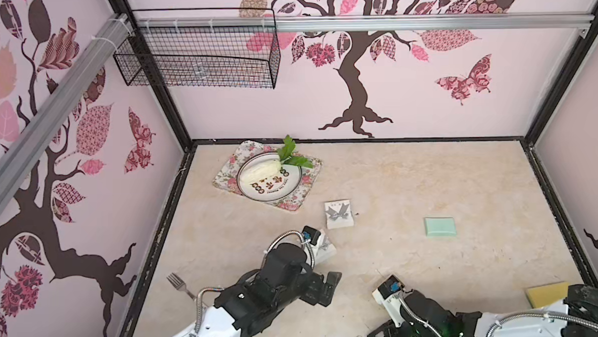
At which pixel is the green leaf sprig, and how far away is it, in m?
(285, 153), 1.151 m
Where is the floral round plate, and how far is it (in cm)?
(265, 178), 110.8 cm
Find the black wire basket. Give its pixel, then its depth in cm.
(172, 47), 96.6 cm
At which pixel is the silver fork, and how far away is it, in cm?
(172, 278), 91.4 cm
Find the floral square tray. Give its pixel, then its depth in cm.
(294, 201), 107.2 cm
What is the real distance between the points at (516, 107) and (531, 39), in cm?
25.2
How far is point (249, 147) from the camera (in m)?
1.21
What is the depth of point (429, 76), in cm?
111.0
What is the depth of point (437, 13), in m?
0.95
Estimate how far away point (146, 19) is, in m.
0.93
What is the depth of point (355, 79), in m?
1.11
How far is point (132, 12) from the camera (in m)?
0.91
